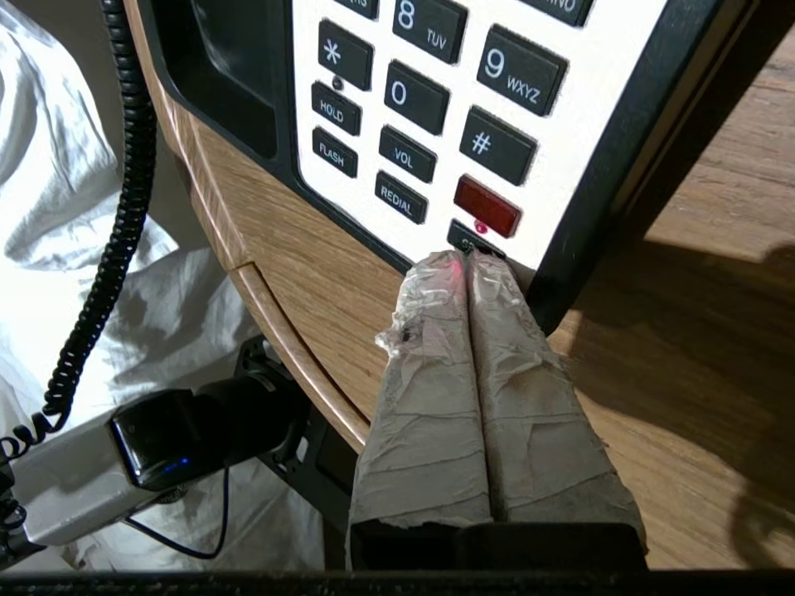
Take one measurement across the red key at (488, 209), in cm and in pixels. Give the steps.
Physical size: about 1.4 cm
Edge pixels: (456, 188), (516, 227)
Size in pixels = sqrt((516 - 456)^2 + (227 - 188)^2) = 72 px
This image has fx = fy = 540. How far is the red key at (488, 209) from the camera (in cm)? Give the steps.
Distance from the camera = focal length * physical size / size in pixels = 540 * 1.4 / 72 = 10.5 cm
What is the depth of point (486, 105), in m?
0.088
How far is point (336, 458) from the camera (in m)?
0.519
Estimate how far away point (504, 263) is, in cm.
10.7
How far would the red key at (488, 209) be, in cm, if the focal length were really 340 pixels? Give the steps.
Distance from the camera = focal length * physical size / size in pixels = 340 * 1.4 / 72 = 6.6 cm
